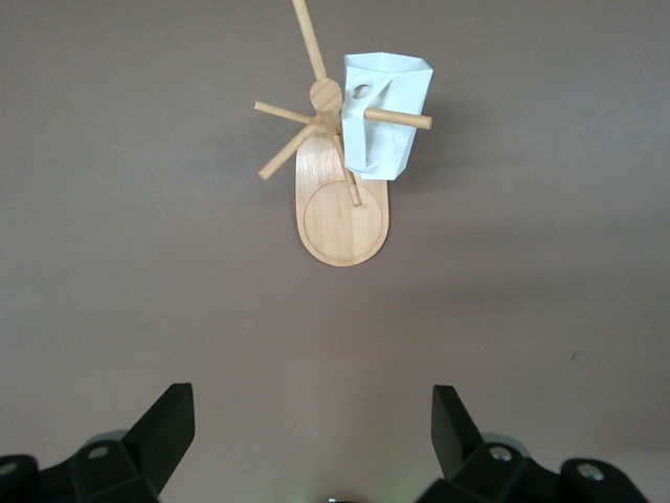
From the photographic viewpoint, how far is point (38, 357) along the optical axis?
671 mm

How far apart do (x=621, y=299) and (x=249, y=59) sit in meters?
0.667

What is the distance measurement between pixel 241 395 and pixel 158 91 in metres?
0.491

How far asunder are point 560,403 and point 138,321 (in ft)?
2.287

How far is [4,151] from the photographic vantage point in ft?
2.023

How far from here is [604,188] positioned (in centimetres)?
59.5

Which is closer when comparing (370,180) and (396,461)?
(370,180)

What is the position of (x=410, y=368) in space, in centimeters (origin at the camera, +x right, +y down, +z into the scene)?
(11.7, 18.0, 65.2)

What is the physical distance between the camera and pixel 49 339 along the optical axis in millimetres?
664

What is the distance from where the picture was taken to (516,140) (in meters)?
0.589

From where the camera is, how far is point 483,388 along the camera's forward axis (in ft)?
2.142

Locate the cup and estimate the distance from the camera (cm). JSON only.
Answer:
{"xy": [391, 147], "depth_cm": 38.2}

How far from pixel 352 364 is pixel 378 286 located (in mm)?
135

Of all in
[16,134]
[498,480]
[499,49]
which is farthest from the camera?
[16,134]

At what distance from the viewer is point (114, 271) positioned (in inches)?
25.28

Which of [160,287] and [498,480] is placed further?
[160,287]

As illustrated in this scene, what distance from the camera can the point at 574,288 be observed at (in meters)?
0.621

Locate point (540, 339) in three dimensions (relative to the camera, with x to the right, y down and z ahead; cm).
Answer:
(31.9, 13.1, 63.6)
